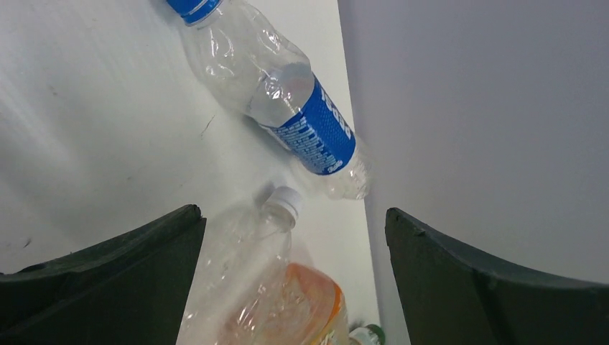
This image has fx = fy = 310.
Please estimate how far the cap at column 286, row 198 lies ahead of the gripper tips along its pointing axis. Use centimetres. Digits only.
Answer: 7.0
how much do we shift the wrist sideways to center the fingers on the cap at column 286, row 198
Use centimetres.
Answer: 1.0 to the left
